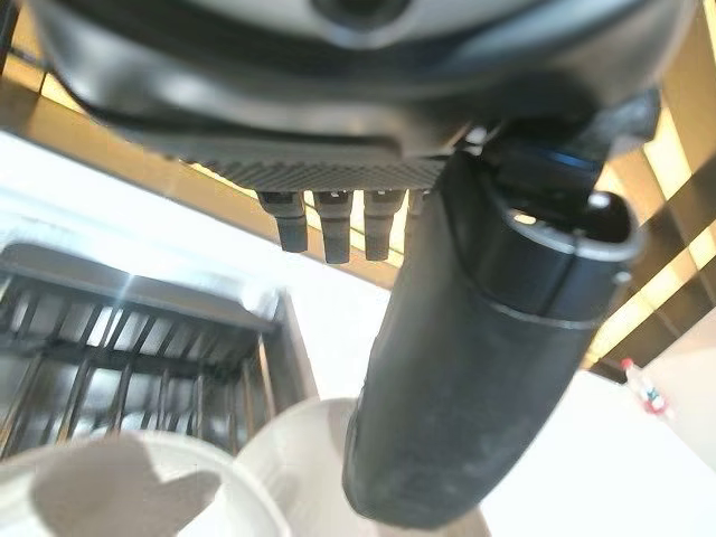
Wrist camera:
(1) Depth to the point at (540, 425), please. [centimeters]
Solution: 6.5 centimeters
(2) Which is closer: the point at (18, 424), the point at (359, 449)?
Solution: the point at (359, 449)
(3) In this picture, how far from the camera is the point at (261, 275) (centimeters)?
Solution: 41.2 centimeters
